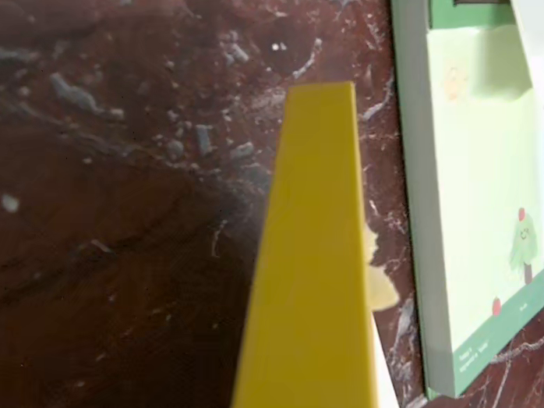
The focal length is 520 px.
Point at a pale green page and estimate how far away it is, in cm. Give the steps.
Position in the image: (478, 65)
Opposite edges: (480, 27), (499, 308)
Apparent size = √((499 - 480)² + (308 - 27)²) = 282 px
Actual size ≈ 10.6 cm
Distance from the camera = focal length × actual size / apparent size = 520 × 10.6 / 282 = 19.5 cm
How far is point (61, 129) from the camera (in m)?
0.103
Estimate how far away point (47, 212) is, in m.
0.102
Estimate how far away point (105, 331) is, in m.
0.110
